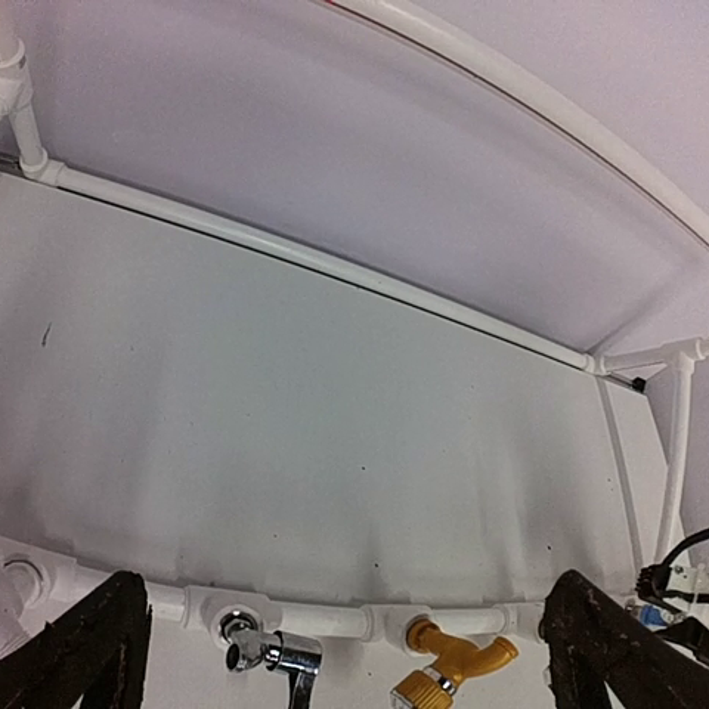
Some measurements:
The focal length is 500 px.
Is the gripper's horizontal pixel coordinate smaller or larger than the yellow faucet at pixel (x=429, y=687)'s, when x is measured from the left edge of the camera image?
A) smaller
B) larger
A
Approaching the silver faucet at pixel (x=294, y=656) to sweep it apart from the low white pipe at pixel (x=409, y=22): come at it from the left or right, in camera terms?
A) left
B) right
B
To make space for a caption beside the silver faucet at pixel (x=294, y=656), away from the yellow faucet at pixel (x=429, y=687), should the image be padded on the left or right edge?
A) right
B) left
B
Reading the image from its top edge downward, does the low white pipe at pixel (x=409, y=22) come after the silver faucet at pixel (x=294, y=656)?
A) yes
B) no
B
